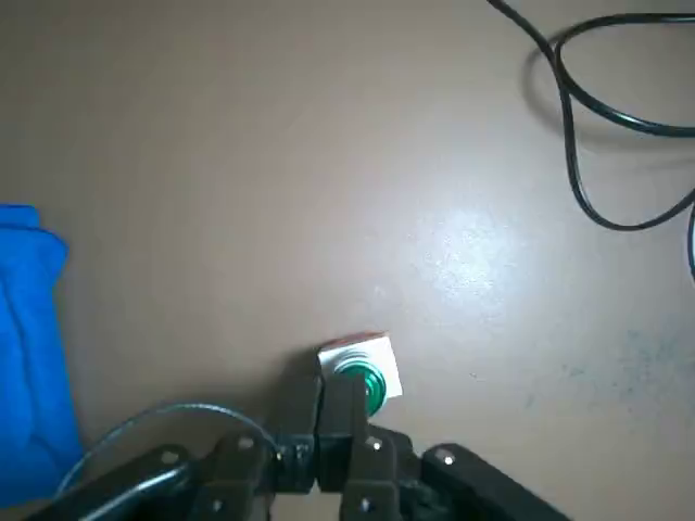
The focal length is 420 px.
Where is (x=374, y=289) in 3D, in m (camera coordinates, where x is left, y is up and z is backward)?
(-0.014, -0.015, -0.256)

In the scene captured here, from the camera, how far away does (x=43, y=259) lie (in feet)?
0.819

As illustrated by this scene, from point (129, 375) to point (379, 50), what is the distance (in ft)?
0.835

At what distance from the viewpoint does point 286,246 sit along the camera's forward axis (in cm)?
25.8

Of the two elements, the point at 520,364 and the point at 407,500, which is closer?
the point at 407,500

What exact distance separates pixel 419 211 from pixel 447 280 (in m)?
0.046

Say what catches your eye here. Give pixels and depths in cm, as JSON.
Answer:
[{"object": "blue cloth", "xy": [33, 358], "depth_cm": 23.9}, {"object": "green button", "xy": [375, 393], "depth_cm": 18.0}]

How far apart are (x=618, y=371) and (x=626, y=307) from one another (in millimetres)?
39

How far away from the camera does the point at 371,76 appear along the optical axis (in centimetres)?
25.8

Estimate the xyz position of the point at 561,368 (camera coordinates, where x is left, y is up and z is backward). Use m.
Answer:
(-0.128, -0.063, -0.252)

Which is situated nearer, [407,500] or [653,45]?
[407,500]

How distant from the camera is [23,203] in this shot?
0.866 feet

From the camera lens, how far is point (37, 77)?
265 mm

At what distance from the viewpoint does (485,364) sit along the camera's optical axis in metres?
0.254

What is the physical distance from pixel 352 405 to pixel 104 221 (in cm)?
22.0

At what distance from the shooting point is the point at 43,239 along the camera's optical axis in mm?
250

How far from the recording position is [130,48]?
26.3 cm
